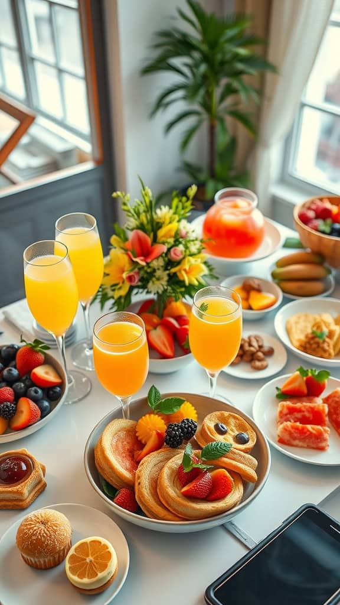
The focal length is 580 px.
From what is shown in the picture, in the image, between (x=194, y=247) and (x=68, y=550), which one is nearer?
(x=68, y=550)

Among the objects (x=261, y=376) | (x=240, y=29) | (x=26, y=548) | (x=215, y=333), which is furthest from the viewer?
(x=240, y=29)

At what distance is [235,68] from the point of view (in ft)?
8.43

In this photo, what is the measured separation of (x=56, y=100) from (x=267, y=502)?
7.65 feet

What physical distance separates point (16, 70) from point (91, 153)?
20.3 inches

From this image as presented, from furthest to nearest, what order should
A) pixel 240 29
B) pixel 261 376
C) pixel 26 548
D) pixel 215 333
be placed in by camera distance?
pixel 240 29
pixel 261 376
pixel 215 333
pixel 26 548

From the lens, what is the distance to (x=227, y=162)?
2.95m

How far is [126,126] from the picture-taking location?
2.72m

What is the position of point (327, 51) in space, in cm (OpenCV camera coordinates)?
(75, -119, 275)

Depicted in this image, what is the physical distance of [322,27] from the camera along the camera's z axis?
2.40 metres

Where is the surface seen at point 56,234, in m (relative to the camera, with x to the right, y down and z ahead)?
(-0.25, -0.15, 1.27)

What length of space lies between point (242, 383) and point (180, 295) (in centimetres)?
25

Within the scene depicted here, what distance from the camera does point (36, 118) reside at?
2779 mm

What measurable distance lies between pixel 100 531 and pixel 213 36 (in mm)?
2139

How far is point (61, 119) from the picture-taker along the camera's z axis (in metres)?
2.82

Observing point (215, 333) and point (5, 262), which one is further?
point (5, 262)

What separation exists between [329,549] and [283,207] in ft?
7.61

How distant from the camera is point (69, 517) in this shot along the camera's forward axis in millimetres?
1001

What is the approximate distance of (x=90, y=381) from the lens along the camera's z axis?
1331 mm

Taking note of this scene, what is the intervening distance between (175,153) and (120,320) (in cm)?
208

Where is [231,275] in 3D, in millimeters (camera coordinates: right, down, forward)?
(174, -77, 1662)

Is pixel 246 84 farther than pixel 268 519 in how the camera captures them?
Yes

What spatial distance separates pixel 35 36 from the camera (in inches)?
106
